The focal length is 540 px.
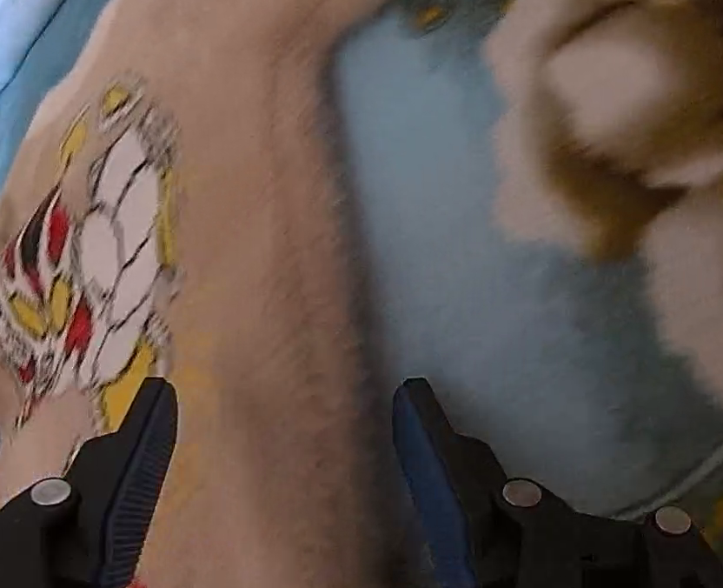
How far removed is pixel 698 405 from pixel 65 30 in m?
0.577

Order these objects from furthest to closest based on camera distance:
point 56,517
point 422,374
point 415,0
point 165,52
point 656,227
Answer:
point 165,52 > point 415,0 > point 422,374 > point 656,227 > point 56,517

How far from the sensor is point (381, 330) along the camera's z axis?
13.6 centimetres

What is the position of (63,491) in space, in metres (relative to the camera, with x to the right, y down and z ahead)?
(-0.046, 0.033, 0.072)

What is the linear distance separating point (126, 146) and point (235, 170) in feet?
0.265

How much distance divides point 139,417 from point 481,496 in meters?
0.066

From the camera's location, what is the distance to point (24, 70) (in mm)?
516

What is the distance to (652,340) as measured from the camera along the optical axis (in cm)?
9.5

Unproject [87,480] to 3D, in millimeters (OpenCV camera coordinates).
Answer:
(-45, 33, 79)

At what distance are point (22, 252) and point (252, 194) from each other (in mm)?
167

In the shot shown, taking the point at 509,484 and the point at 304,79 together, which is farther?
the point at 304,79

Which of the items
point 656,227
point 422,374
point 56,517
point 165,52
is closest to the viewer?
point 56,517

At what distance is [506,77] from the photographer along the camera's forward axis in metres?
0.124

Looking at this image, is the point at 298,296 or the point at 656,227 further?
the point at 298,296

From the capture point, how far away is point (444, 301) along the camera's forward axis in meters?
0.127

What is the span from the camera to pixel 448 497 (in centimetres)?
8.5

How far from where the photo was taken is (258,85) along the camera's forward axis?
15.7cm

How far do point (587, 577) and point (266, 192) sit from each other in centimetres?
12.5

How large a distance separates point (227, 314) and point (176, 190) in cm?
5.8

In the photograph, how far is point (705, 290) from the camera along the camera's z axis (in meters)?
0.089

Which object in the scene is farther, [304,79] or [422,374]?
[304,79]

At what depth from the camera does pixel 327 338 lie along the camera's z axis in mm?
136

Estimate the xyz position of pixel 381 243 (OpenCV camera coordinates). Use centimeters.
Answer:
(0.5, -1.3, 14.1)
